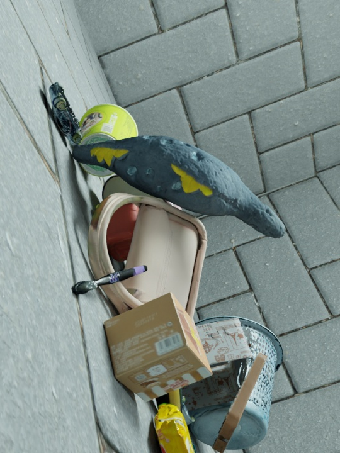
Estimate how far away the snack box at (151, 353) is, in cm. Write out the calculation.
Opposite edges: (112, 365), (197, 331)
Actual span ≈ 11.2 cm
Span in pixels = √((197 - 112)² + (365 - 331)²) = 92 px
Focal length ≈ 580 px
Distance from the camera = focal length × actual span / span in pixels = 580 × 11.2 / 92 = 70.6 cm
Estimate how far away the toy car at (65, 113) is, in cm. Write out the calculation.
Opposite edges: (49, 86), (78, 144)
Actual span ≈ 10.0 cm
Span in pixels = √((78 - 49)² + (144 - 86)²) = 65 px
Distance from the camera = focal length × actual span / span in pixels = 580 × 10.0 / 65 = 89.2 cm
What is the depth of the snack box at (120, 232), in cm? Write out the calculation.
Opposite edges: (129, 203), (116, 261)
Actual span ≈ 9.7 cm
Span in pixels = √((129 - 116)² + (261 - 203)²) = 59 px
Distance from the camera = focal length × actual span / span in pixels = 580 × 9.7 / 59 = 95.4 cm
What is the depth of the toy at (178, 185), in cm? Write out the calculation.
Opposite edges: (73, 147), (285, 232)
Actual span ≈ 34.1 cm
Span in pixels = √((285 - 73)² + (232 - 147)²) = 228 px
Distance from the camera = focal length × actual span / span in pixels = 580 × 34.1 / 228 = 86.7 cm
